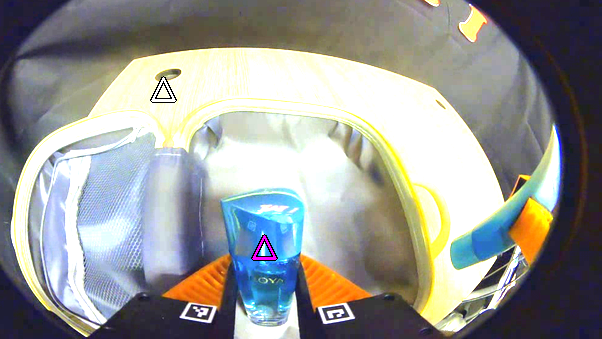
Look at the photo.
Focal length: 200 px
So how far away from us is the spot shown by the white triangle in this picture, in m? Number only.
0.301
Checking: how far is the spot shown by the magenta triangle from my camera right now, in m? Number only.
0.093
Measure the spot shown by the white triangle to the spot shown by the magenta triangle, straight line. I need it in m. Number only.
0.411
